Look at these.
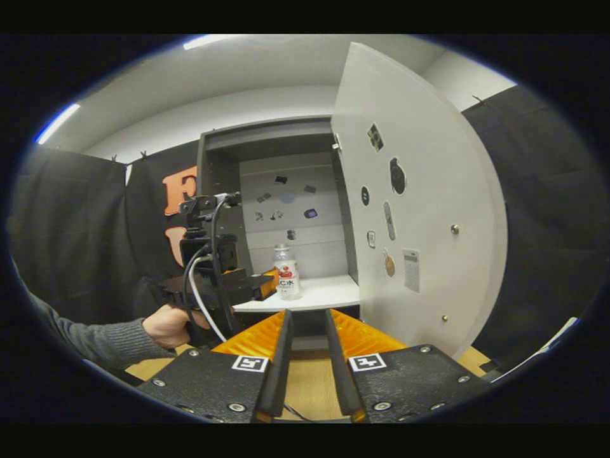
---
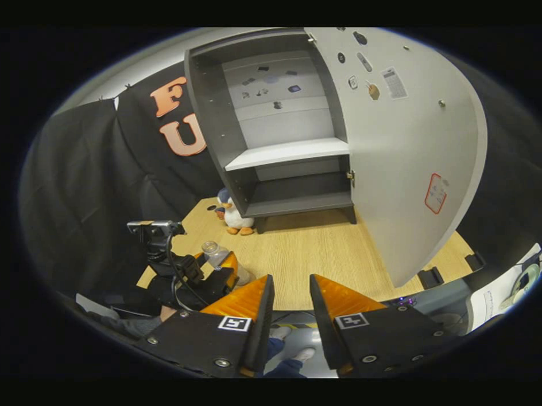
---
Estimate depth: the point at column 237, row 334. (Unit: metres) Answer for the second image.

The camera is 0.062 m from the point at column 237, row 334.

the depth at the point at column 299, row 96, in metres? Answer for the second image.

It's roughly 0.607 m from the lens.

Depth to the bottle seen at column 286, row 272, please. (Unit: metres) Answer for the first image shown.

Roughly 0.523 m.

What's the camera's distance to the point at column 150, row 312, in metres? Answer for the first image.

0.708 m or so.

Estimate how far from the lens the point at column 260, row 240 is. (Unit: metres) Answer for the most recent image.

The point at column 260, row 240 sits about 0.733 m away.

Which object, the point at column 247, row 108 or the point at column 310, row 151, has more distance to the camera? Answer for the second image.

That would be the point at column 247, row 108.

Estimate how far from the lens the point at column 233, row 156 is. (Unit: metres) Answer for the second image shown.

That's 0.634 m.

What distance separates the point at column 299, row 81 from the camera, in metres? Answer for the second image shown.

It's 0.565 m away.

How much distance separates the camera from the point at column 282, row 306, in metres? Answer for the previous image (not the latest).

I'd say 0.547 m.

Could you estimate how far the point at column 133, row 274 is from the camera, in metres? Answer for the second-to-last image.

It's about 0.684 m away.

